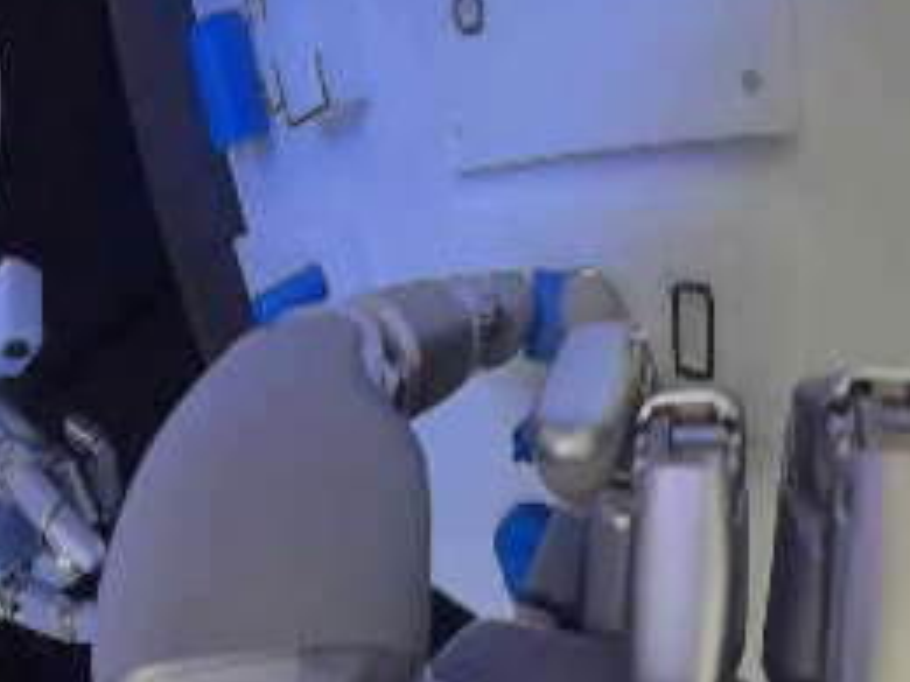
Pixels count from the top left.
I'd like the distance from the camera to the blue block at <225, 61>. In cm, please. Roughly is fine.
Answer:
About 20 cm.
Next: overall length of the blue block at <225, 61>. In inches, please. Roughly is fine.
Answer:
Looks like 2 in.
